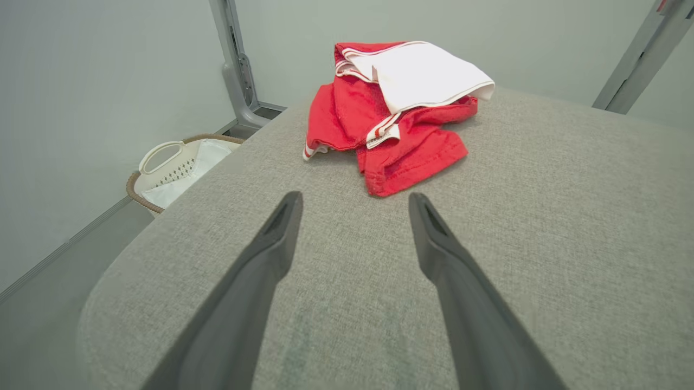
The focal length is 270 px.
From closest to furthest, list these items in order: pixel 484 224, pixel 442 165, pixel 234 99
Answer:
pixel 484 224, pixel 442 165, pixel 234 99

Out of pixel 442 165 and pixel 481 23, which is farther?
pixel 481 23

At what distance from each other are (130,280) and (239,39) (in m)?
0.821

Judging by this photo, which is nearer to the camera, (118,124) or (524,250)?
(524,250)

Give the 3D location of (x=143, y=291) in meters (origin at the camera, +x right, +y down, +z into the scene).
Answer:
(-0.137, 0.072, 0.168)

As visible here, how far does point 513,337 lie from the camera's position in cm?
5.6

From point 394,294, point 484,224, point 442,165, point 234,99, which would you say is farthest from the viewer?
point 234,99

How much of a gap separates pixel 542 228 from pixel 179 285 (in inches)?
10.07

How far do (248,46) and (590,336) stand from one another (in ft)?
3.203

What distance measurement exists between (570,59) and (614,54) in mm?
79

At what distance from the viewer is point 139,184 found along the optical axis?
0.568 m

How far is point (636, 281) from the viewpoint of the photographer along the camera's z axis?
161 mm

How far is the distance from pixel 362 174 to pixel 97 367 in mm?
216

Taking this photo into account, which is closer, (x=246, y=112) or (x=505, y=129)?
(x=505, y=129)

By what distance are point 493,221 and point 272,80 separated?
2.811 feet

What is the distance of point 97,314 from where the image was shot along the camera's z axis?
0.160 m

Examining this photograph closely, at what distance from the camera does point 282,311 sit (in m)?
0.154

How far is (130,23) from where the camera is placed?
502 millimetres

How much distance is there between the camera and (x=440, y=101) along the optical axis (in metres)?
0.256

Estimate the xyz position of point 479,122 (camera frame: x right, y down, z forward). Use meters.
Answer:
(0.145, -0.069, 0.295)

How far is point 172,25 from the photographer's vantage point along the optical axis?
0.579 m

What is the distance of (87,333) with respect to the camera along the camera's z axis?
15.3 centimetres

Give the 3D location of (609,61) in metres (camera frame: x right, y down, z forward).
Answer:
(0.548, -0.258, 0.535)
